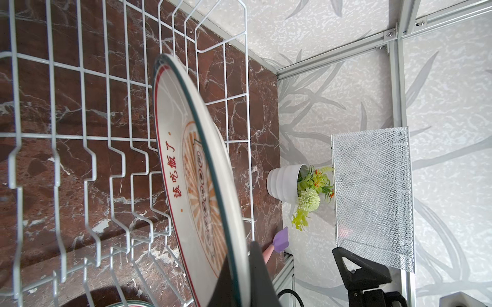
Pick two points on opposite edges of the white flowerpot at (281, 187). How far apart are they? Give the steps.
Real size ≈ 10.5 cm
Edges: (279, 199), (287, 166)
Apparent size = √((287 - 279)² + (199 - 166)²) = 34 px
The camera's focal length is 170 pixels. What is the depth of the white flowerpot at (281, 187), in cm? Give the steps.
Depth = focal length · real size / apparent size = 170 · 10.5 / 34 = 52.5 cm
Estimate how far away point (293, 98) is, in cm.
72.5
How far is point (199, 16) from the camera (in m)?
0.40
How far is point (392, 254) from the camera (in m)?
0.52
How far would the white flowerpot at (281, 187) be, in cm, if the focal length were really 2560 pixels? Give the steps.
Depth = focal length · real size / apparent size = 2560 · 10.5 / 34 = 790.6 cm
